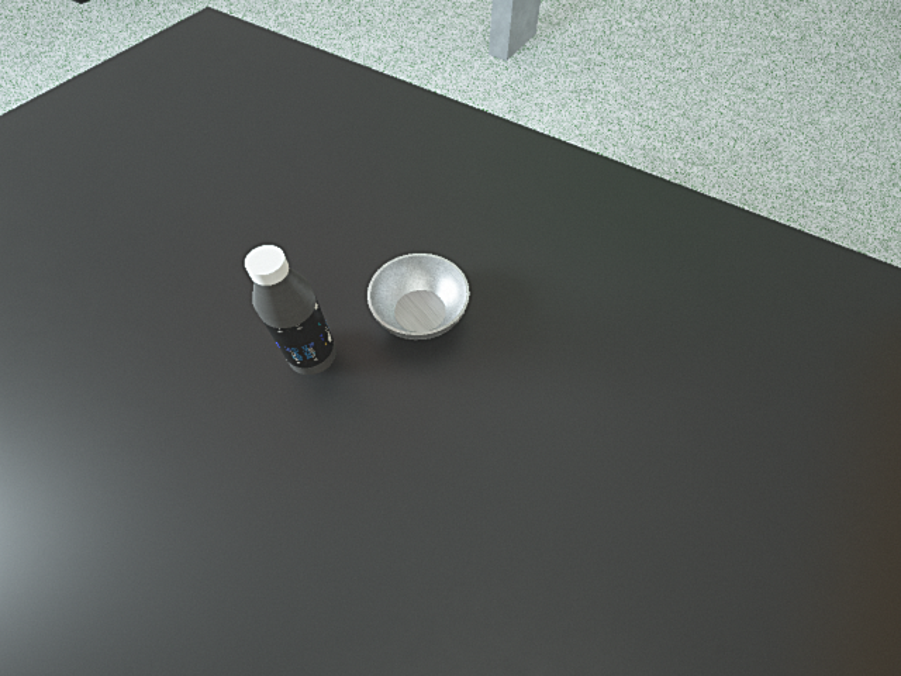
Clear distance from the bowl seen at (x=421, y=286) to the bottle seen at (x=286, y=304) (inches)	1.8in
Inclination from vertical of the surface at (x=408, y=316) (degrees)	90 degrees
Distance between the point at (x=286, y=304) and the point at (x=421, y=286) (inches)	7.1in
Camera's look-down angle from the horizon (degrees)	58 degrees
